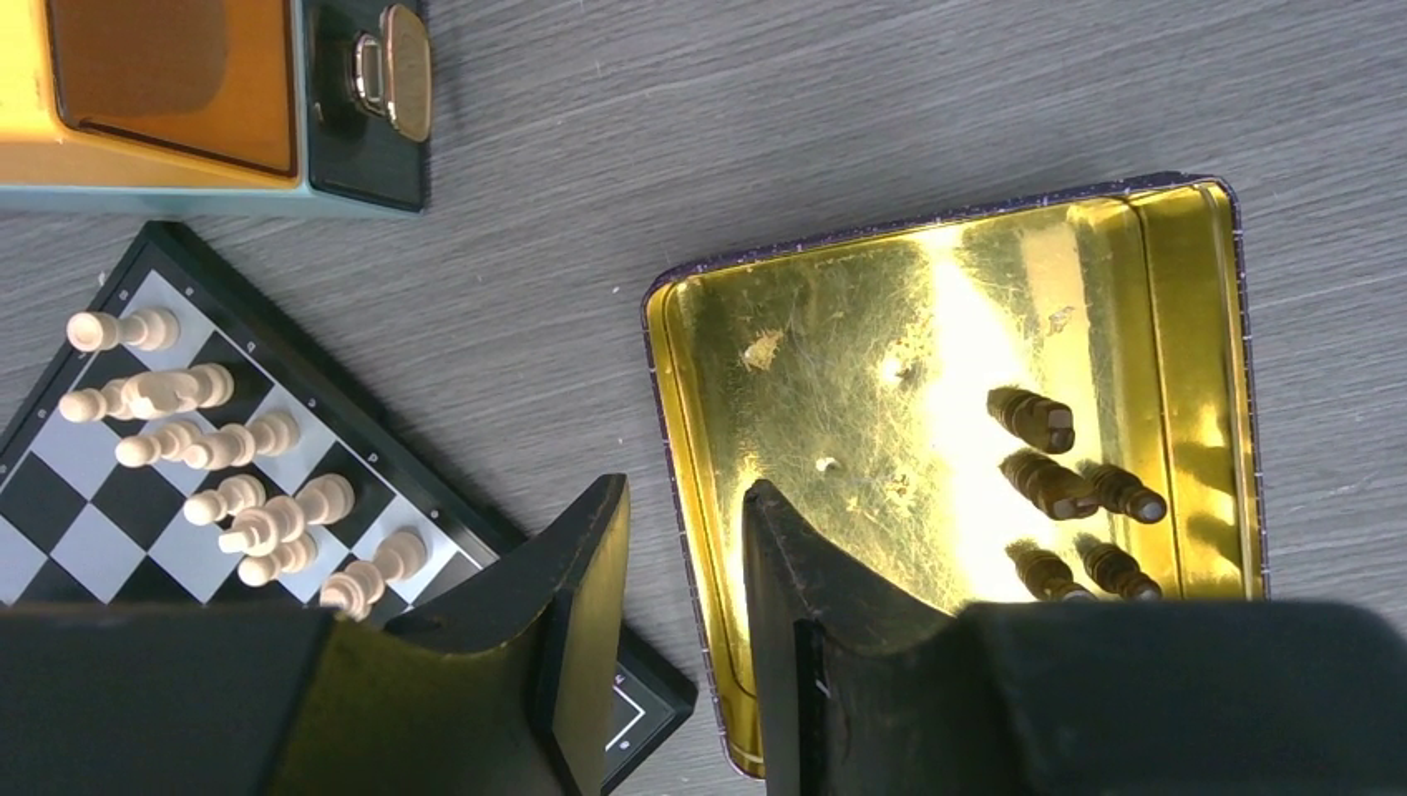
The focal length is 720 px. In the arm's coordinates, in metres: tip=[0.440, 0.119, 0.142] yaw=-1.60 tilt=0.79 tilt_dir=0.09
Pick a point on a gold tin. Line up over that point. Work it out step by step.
Gold tin: at (837, 340)
Spot straight below the gripper: (724, 426)
Gap right in the picture ≈ 0.041 m
Gap up in the picture ≈ 0.032 m
Picture right, in the arm's axes = (cos(yaw), sin(yaw)) = (cos(-1.60), sin(-1.60)) = (-0.029, -1.000)
Picture up, in the arm's axes = (-sin(yaw), cos(yaw)) = (1.000, -0.029)
Move = gap right × picture right + gap up × picture up = 0.041 × (-0.029, -1.000) + 0.032 × (1.000, -0.029) = (0.031, -0.042) m
New position = tip + move = (0.440, 0.119) + (0.031, -0.042) = (0.471, 0.077) m
Length of the move = √(0.031² + (-0.042)²) = 0.052 m
Already lined up (within 0.02 m)? 0.052 ≥ 0.02, so no
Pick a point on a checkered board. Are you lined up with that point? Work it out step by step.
Checkered board: at (100, 543)
Spot straight below the gripper: (724, 426)
Gap right in the picture ≈ -0.255 m
Gap up in the picture ≈ -0.050 m
Picture right, in the arm's axes = (cos(yaw), sin(yaw)) = (cos(-1.60), sin(-1.60)) = (-0.029, -1.000)
Picture up, in the arm's axes = (-sin(yaw), cos(yaw)) = (1.000, -0.029)
Move = gap right × picture right + gap up × picture up = -0.255 × (-0.029, -1.000) + (-0.050) × (1.000, -0.029) = (-0.043, 0.256) m
New position = tip + move = (0.440, 0.119) + (-0.043, 0.256) = (0.397, 0.375) m
Length of the move = √((-0.043)² + 0.256²) = 0.260 m
Lined up (within 0.02 m)? 0.260 ≥ 0.02, so no
